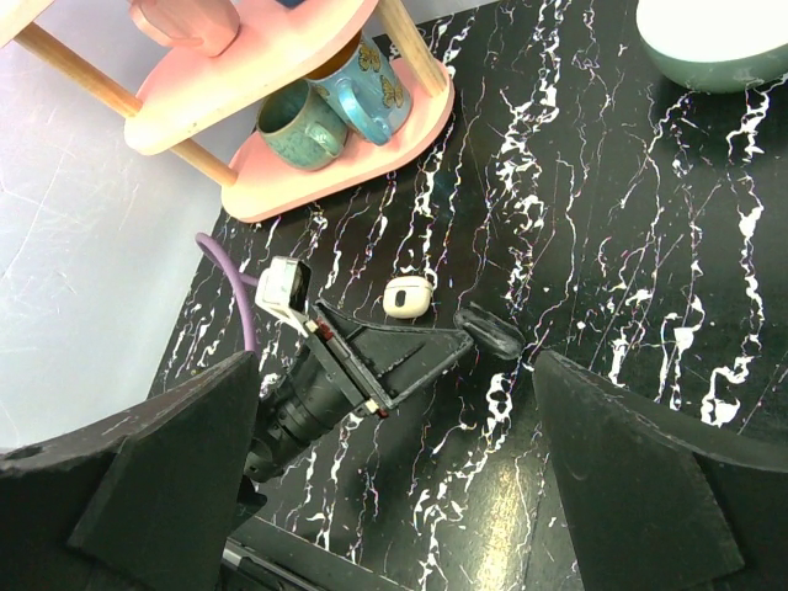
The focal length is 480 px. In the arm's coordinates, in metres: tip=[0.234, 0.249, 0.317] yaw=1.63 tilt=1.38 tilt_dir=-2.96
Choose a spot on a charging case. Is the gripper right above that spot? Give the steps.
Charging case: at (406, 297)
Spot straight below the gripper: (604, 473)
Offset right in the picture ≈ -0.156 m
Offset up in the picture ≈ 0.185 m
Picture right, in the arm's axes = (cos(yaw), sin(yaw)) = (cos(1.63), sin(1.63)) = (-0.059, 0.998)
Picture up, in the arm's axes = (-sin(yaw), cos(yaw)) = (-0.998, -0.059)
Move = offset right × picture right + offset up × picture up = -0.156 × (-0.059, 0.998) + 0.185 × (-0.998, -0.059) = (-0.175, -0.167) m
Target = tip + move = (0.234, 0.249) + (-0.175, -0.167) = (0.059, 0.082) m
Distance to move = √((-0.175)² + (-0.167)²) = 0.242 m
Lined up (within 0.02 m)? 0.242 ≥ 0.02, so no
